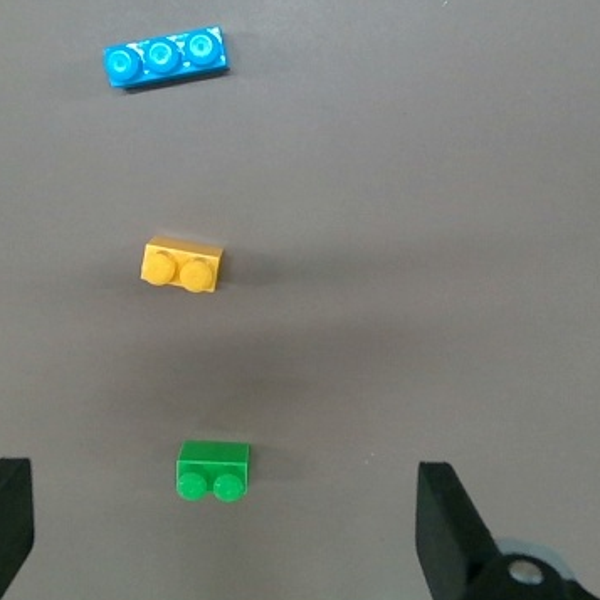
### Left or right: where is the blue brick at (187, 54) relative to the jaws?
left

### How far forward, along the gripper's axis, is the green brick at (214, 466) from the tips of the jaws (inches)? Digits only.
15.8

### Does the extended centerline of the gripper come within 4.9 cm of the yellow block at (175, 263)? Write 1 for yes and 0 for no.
0

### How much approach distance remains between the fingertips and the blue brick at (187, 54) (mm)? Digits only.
359

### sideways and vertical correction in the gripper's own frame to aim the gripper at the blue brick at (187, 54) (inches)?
2.1 left, 6.6 up

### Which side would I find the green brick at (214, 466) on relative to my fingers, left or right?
left

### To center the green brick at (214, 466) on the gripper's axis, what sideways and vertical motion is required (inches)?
1.6 left, 7.3 down

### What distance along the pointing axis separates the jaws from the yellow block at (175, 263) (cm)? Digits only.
38.0

